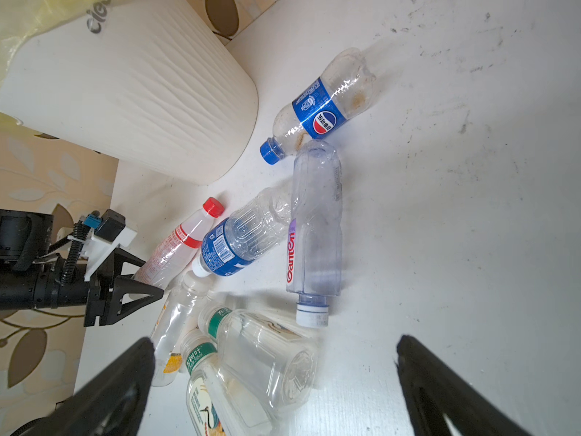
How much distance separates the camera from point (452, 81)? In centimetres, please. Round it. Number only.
25
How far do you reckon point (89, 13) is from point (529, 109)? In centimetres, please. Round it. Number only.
39
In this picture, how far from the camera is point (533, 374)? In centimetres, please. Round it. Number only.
18
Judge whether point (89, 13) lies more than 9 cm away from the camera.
yes
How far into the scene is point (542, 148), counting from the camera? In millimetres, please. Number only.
205
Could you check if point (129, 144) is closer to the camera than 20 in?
yes
